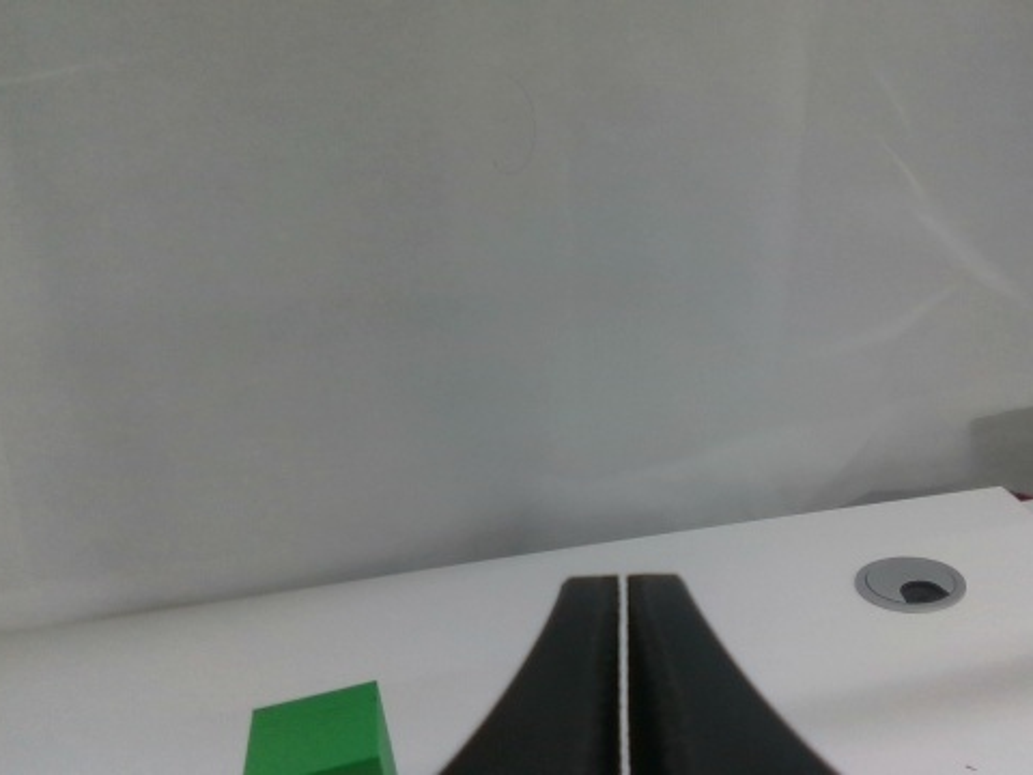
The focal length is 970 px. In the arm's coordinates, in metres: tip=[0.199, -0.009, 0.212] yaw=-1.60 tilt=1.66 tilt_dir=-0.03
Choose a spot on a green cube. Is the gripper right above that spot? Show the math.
Green cube: pixel (317, 735)
Going straight down, the gripper lands: below the picture
Error right in the picture ≈ -0.123 m
Error up in the picture ≈ 0.205 m
Picture right, in the arm's axes = (cos(yaw), sin(yaw)) = (cos(-1.60), sin(-1.60)) = (-0.029, -1.000)
Picture up, in the arm's axes = (-sin(yaw), cos(yaw)) = (1.000, -0.029)
Move = error right · picture right + error up · picture up = -0.123 · (-0.029, -1.000) + 0.205 · (1.000, -0.029) = (0.209, 0.117) m
New position = tip + move = (0.199, -0.009) + (0.209, 0.117) = (0.408, 0.108) m
Distance to move = √(0.209² + 0.117²) = 0.240 m
Lined up (within 0.02 m)? 0.240 ≥ 0.02, so no
